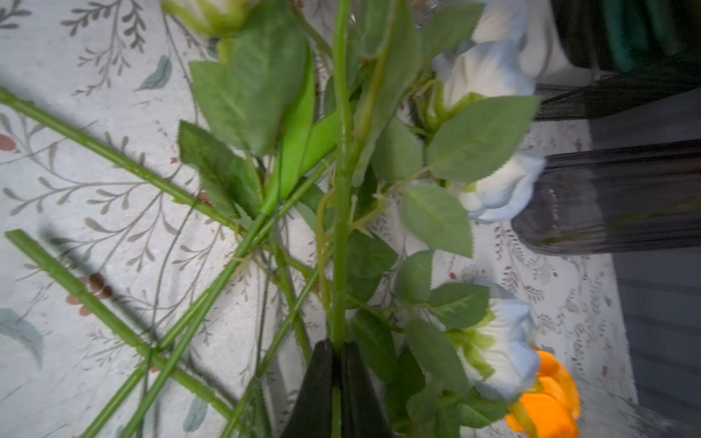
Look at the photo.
Where would you grab the orange bloom, its right or left side, to pull it in toward the middle of the image?
Answer:
left
Would you need to subtract from the orange bloom's x-coordinate to reach the centre's x?
Answer:
yes
